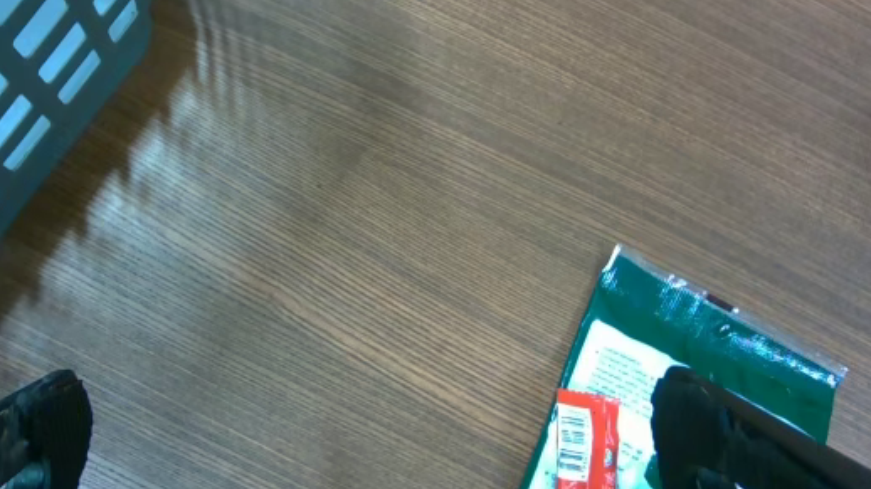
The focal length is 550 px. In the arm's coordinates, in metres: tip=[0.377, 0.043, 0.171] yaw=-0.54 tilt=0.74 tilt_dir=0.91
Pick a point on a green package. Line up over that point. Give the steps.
Green package: at (659, 325)
Where the gripper would land: (332, 377)
Offset right in the image ≈ 0.175 m
Offset up in the image ≈ 0.027 m
Image right, in the arm's axes = (cos(yaw), sin(yaw)) = (cos(-0.54), sin(-0.54)) = (0.858, -0.514)
Image up, in the arm's axes = (-sin(yaw), cos(yaw)) = (0.514, 0.858)
Move = offset right × image right + offset up × image up = 0.175 × (0.858, -0.514) + 0.027 × (0.514, 0.858) = (0.164, -0.067) m
Target = tip + move = (0.377, 0.043) + (0.164, -0.067) = (0.541, -0.024) m
Distance to move = √(0.164² + (-0.067)²) = 0.177 m
Lined up already (within 0.02 m)? 0.177 ≥ 0.02, so no
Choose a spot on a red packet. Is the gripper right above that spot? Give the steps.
Red packet: at (587, 439)
Where the gripper would land: (332, 377)
Offset right in the image ≈ 0.129 m
Offset up in the image ≈ -0.030 m
Image right, in the arm's axes = (cos(yaw), sin(yaw)) = (cos(-0.54), sin(-0.54)) = (0.858, -0.514)
Image up, in the arm's axes = (-sin(yaw), cos(yaw)) = (0.514, 0.858)
Move = offset right × image right + offset up × image up = 0.129 × (0.858, -0.514) + (-0.030) × (0.514, 0.858) = (0.095, -0.092) m
Target = tip + move = (0.377, 0.043) + (0.095, -0.092) = (0.472, -0.049) m
Distance to move = √(0.095² + (-0.092)²) = 0.132 m
Lined up (within 0.02 m)? 0.132 ≥ 0.02, so no
